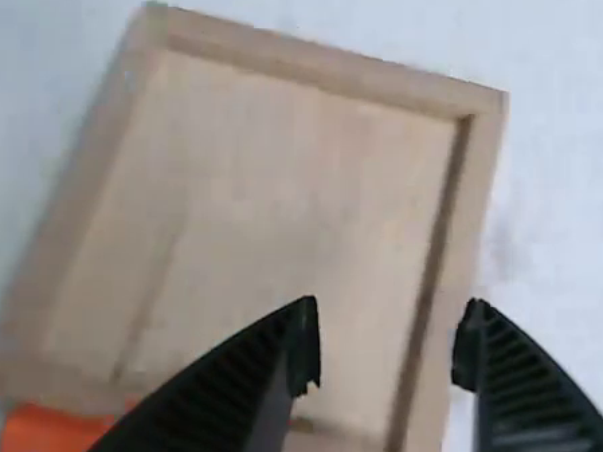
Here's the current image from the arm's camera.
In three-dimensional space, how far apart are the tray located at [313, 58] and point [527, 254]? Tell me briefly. The tray located at [313, 58] and point [527, 254] are 94 mm apart.
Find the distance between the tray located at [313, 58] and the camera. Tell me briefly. Along the camera's viewing axis, the tray located at [313, 58] is 199 mm out.
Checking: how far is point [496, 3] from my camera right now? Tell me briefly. Relative to the camera, point [496, 3] sits at a depth of 203 mm.
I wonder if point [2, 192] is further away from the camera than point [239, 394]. yes
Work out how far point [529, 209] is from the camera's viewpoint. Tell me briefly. The camera sees point [529, 209] at a depth of 191 mm.
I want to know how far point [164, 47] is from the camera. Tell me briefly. Along the camera's viewing axis, point [164, 47] is 201 mm out.
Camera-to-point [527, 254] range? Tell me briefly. Point [527, 254] is at a depth of 188 mm.
